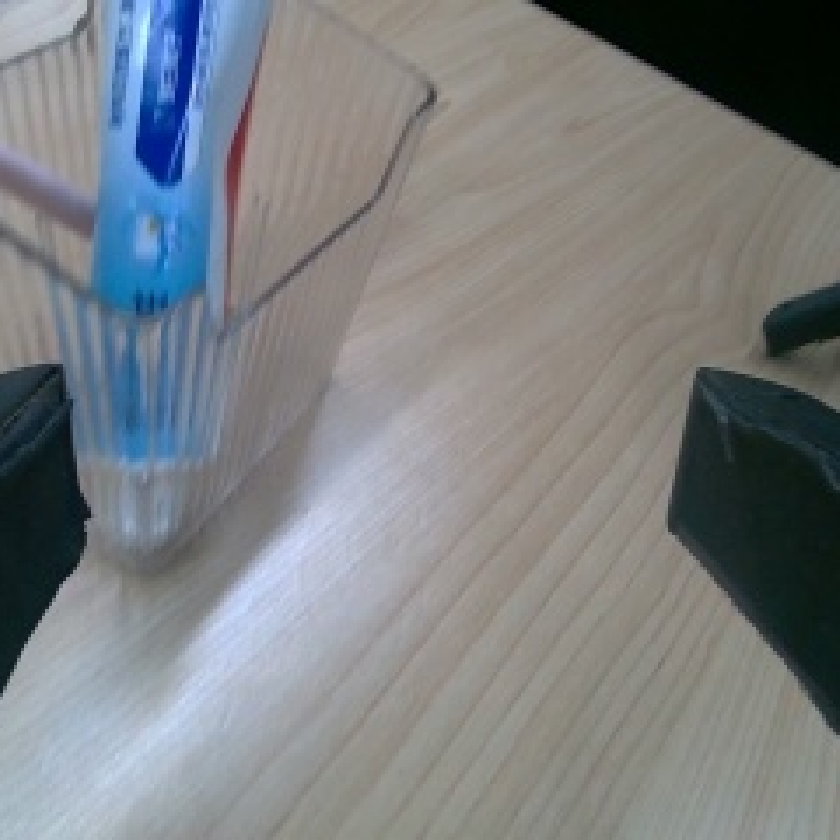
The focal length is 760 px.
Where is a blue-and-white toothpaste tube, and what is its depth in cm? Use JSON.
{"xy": [183, 43], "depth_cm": 16.1}
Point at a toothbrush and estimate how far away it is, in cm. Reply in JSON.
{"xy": [12, 162], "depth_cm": 17.6}
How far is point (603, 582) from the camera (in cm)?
23.2
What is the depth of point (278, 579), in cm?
21.3
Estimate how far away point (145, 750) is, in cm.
18.1
